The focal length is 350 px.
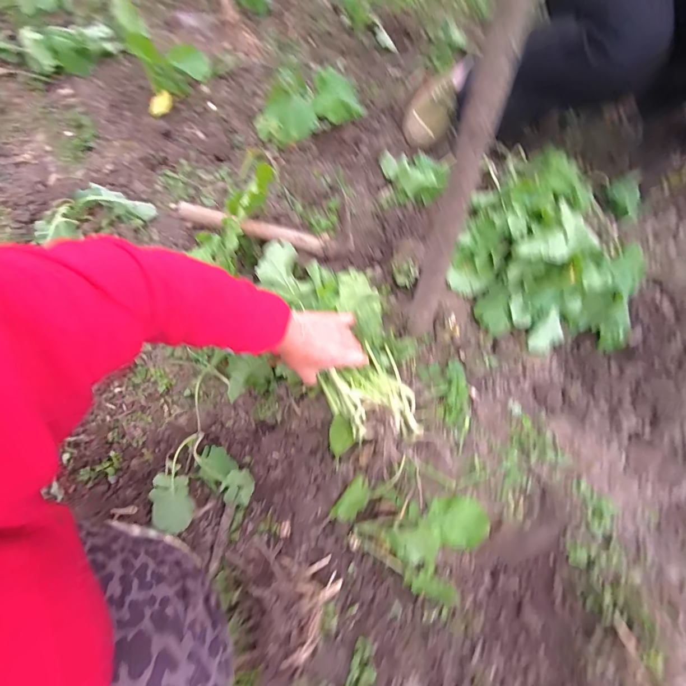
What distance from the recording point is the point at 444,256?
460 mm

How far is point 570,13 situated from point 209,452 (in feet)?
2.894

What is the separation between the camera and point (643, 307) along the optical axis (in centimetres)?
66.9

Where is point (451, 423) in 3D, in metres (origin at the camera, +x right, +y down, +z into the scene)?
(0.176, 0.131, 0.572)

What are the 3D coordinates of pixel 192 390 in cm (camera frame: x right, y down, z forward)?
(-26.7, 8.5, 62.6)

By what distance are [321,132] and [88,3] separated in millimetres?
680

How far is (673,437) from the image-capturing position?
0.586 m

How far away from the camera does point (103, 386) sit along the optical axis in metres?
0.621

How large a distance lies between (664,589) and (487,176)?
0.725 m

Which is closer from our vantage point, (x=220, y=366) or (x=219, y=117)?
(x=220, y=366)

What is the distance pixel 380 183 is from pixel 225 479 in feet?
2.144

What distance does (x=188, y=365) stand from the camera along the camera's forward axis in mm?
653

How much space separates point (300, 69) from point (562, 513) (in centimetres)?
111.8

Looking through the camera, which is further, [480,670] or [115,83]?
[115,83]

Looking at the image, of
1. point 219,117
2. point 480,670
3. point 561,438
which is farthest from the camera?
point 219,117

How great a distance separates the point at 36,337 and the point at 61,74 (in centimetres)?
107.7

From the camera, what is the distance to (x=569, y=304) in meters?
0.603

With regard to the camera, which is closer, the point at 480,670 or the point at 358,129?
the point at 480,670

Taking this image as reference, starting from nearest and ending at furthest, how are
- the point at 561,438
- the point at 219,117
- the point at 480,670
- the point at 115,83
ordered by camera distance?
the point at 480,670 < the point at 561,438 < the point at 219,117 < the point at 115,83

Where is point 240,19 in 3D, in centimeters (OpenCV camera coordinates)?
(-25.2, -79.8, 87.0)

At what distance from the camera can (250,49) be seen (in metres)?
0.868

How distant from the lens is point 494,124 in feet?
1.053

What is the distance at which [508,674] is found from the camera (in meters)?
0.491
